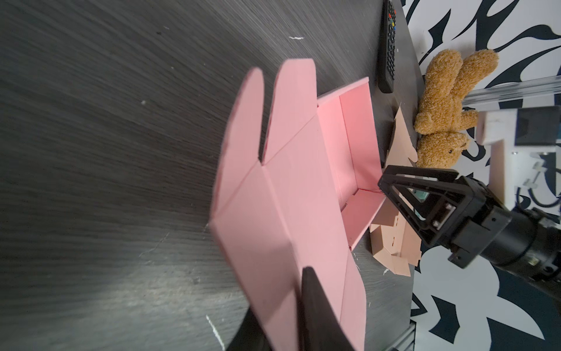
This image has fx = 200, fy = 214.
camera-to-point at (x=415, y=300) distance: 650 millimetres
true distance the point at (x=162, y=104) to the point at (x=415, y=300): 856 millimetres
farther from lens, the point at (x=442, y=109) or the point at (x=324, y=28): the point at (x=442, y=109)
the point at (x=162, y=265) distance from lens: 123 millimetres
